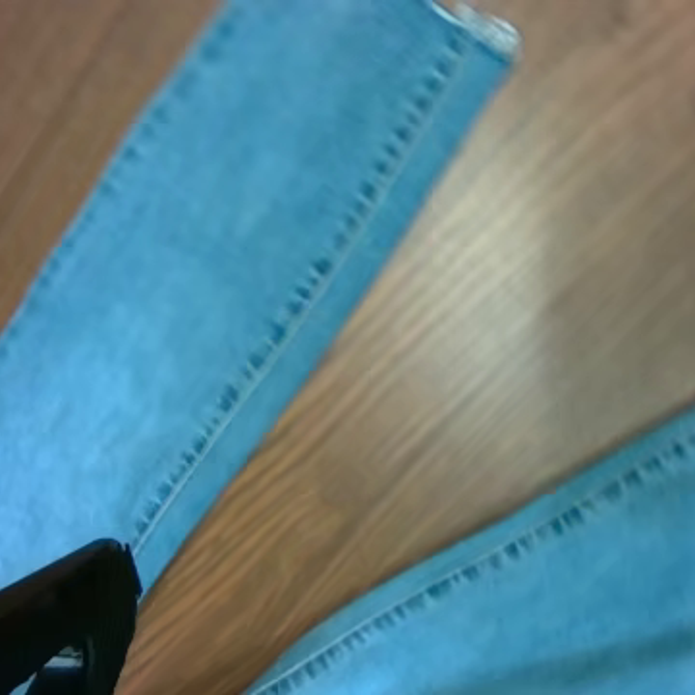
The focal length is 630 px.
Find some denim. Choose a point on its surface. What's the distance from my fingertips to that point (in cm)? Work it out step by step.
Where the fingertips would meet: at (425, 575), depth ≈ 9.5 cm
Denim: at (242, 222), depth ≈ 33.6 cm
Forward = object depth - fingertip depth = 33.6 - 9.5 = 24.1 cm
Right of the fingertips ≈ -9.9 cm
Down from the fingertips ≈ -10.0 cm
Total distance = sqrt(forward^2 + right^2 + down^2) = sqrt(24.1^2 + (-9.9)^2 + (-10.0)^2) = 27.9 cm
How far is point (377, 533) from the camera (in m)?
0.35
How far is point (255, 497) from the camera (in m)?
0.37
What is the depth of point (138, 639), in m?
0.41
